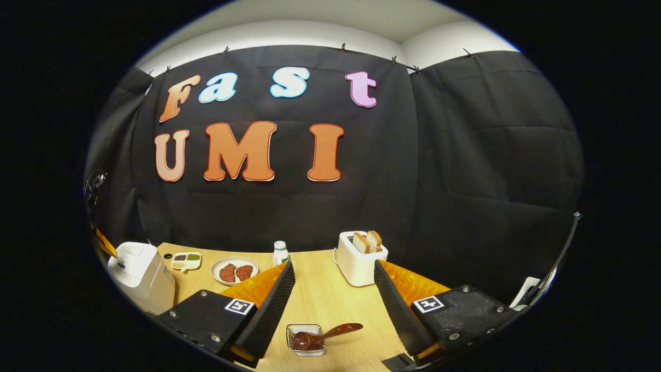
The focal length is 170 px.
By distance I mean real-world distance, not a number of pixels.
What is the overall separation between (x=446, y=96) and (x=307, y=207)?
3.359ft

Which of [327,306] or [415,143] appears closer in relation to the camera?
[327,306]

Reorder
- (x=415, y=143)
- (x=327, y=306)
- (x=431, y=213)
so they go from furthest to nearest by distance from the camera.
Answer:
(x=415, y=143) → (x=431, y=213) → (x=327, y=306)

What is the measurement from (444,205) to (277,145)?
887 mm

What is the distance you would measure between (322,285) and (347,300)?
0.388ft

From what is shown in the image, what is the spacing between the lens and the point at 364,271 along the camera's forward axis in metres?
0.468

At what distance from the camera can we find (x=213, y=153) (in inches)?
26.43

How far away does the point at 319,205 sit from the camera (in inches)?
33.16

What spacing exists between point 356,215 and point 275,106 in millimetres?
766

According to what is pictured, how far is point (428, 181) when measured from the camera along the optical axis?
2.720 feet

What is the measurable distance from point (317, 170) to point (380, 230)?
54.2 cm

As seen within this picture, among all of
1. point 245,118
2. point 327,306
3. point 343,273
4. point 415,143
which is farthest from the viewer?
point 415,143

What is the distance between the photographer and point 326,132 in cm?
80.1

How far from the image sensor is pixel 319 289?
479mm

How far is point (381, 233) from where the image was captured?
94.6 cm

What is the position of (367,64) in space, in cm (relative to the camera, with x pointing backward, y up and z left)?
(-81.1, 89.0, -23.2)

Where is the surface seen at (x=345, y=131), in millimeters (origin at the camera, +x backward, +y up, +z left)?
(-830, 315, -78)

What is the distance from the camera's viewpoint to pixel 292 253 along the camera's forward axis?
73.2 centimetres

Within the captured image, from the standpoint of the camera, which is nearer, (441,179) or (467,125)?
(467,125)

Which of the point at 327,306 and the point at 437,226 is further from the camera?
the point at 437,226

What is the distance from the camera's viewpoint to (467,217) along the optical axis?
1.868ft

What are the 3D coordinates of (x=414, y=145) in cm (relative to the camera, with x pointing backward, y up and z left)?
(-91.7, 28.0, -50.5)

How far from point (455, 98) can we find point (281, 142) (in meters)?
0.936
